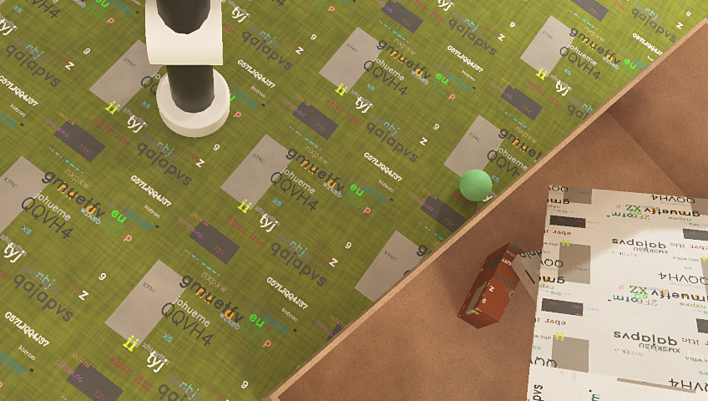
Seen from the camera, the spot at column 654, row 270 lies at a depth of 68cm.
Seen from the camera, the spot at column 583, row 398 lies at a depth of 61cm.
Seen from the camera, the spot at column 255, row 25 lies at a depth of 89cm.
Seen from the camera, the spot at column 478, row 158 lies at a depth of 89cm.
